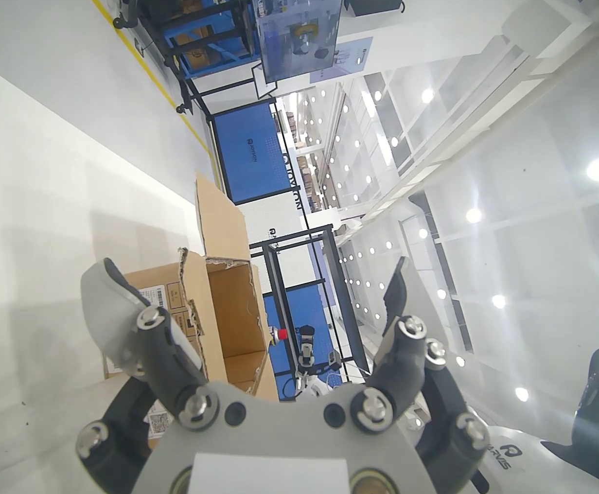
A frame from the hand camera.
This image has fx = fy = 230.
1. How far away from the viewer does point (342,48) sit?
About 124.4 inches.
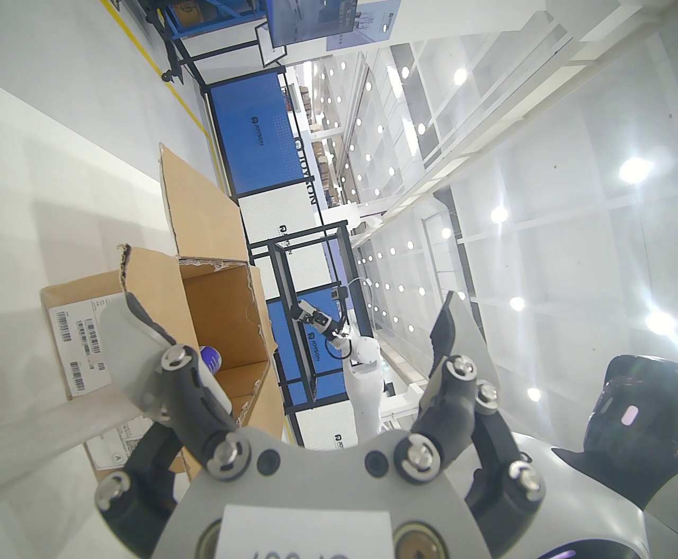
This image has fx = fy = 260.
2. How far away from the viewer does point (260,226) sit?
About 133.1 inches.
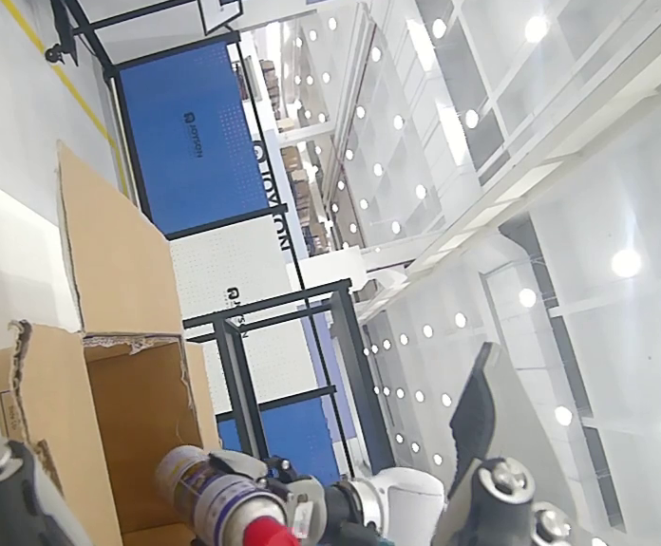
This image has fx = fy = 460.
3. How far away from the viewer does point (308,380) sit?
About 133.1 inches.
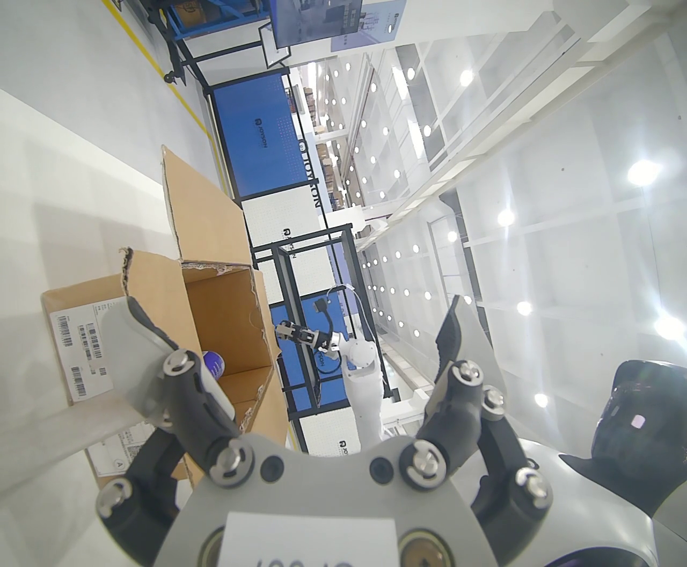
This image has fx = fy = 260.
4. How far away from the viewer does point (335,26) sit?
About 92.0 inches.
